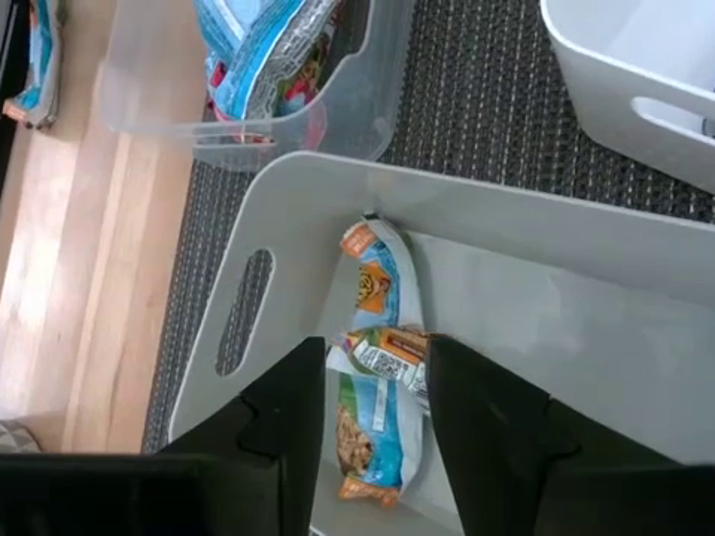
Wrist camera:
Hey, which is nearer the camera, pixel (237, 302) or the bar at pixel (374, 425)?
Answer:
The bar at pixel (374, 425) is nearer.
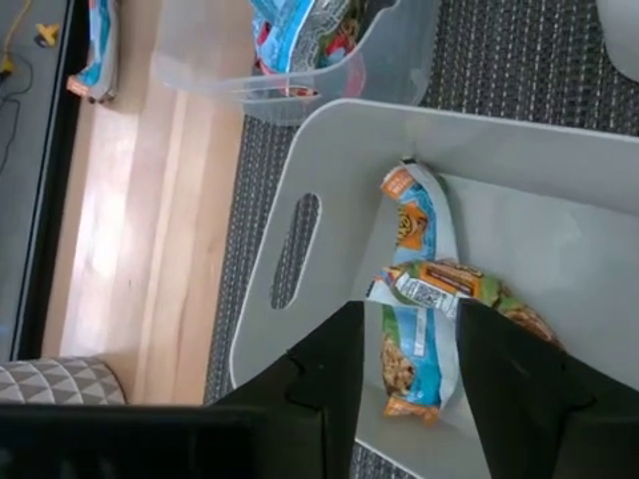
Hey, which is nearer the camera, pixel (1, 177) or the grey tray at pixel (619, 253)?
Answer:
The grey tray at pixel (619, 253) is nearer.
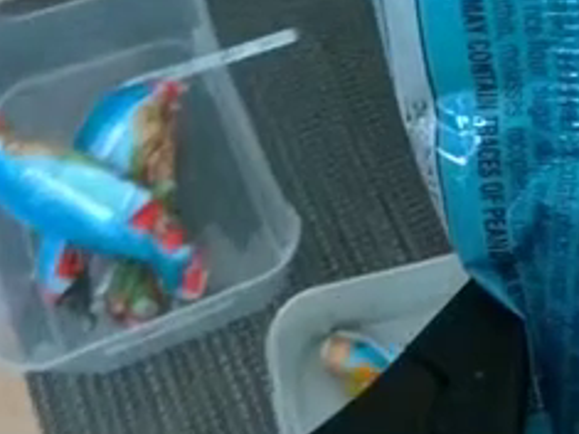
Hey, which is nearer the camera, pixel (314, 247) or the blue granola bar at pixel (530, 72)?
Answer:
The blue granola bar at pixel (530, 72) is nearer.
